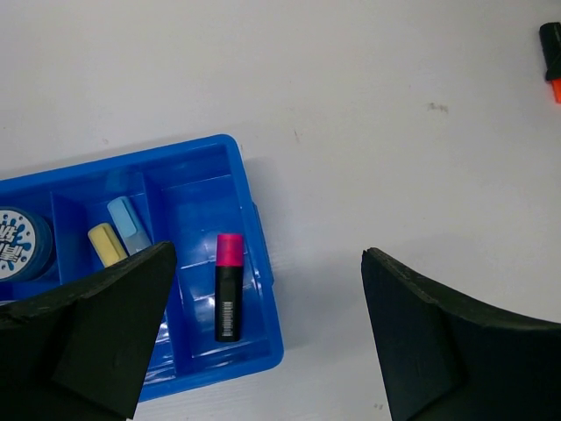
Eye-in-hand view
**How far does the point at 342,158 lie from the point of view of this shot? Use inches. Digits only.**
15.4

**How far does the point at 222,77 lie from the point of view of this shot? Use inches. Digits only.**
16.0

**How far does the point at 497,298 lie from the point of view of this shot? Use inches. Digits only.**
14.4

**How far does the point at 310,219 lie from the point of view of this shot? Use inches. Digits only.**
14.8

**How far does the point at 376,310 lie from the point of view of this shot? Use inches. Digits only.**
4.9

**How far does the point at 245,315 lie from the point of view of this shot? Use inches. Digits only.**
13.7

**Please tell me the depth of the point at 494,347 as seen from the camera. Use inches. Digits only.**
2.2

